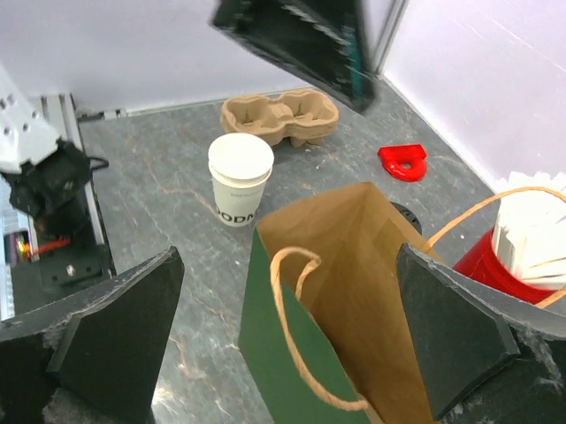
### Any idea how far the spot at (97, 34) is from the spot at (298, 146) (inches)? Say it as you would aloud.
Sixteen inches.

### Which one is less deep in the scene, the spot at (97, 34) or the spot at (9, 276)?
The spot at (9, 276).

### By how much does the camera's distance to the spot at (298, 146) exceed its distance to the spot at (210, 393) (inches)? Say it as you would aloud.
Twelve inches.

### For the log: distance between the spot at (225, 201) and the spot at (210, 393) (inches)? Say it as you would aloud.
Ten inches.

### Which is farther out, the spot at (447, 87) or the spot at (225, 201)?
The spot at (447, 87).

